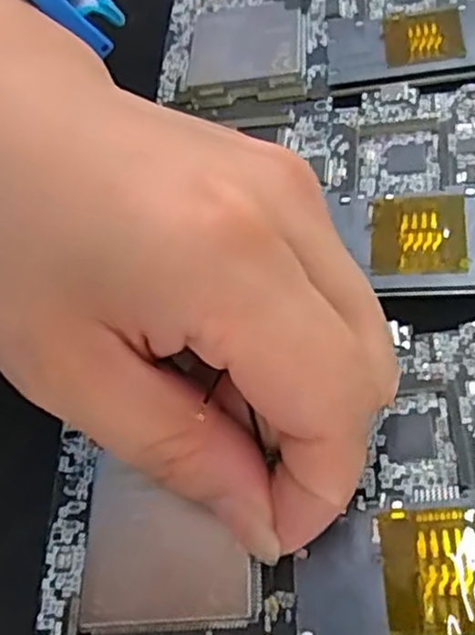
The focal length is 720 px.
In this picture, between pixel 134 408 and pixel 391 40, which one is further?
pixel 391 40

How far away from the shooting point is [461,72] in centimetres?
21.7

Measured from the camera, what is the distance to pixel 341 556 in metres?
0.161

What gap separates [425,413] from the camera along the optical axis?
0.567 feet

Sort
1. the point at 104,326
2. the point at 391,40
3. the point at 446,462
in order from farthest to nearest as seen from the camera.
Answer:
the point at 391,40, the point at 446,462, the point at 104,326

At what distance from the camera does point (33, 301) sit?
0.138 metres

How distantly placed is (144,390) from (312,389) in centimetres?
3.6

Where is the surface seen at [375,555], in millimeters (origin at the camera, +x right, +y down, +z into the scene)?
(30, 50, 159)

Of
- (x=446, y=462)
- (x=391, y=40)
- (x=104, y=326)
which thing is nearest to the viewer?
(x=104, y=326)

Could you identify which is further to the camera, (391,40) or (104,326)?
(391,40)

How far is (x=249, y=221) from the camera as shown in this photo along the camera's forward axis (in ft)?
0.415

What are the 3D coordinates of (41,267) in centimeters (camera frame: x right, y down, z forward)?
(-3.6, -1.0, 13.5)

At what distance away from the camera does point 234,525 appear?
16.0cm

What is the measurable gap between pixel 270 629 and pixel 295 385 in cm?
6.3

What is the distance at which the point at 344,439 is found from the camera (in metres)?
0.139

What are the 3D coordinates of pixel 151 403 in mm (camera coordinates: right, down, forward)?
(-17, 17, 150)

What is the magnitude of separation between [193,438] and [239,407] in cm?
1.5

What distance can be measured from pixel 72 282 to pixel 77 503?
7.7 centimetres

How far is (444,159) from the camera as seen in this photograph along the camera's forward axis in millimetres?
204

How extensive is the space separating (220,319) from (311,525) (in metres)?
0.052

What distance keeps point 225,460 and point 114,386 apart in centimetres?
2.8

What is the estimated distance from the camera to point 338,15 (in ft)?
0.812
